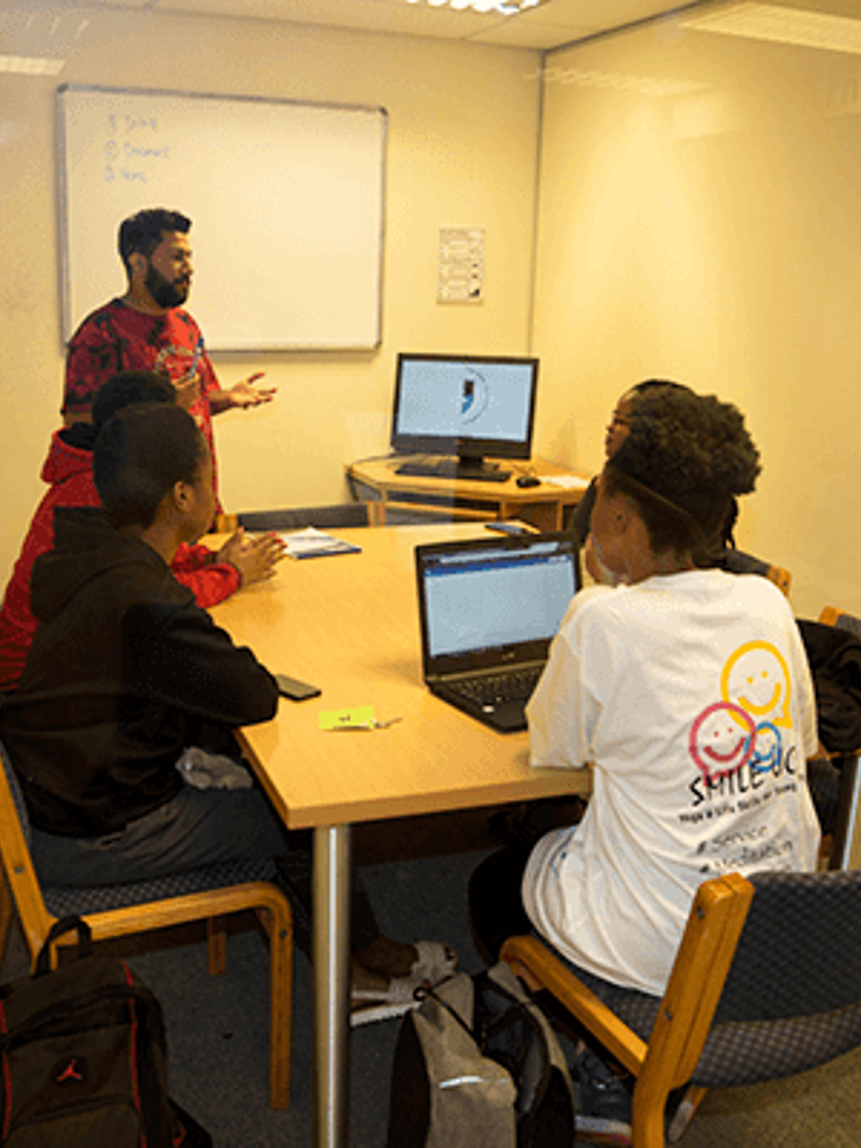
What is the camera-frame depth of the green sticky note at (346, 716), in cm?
194.1
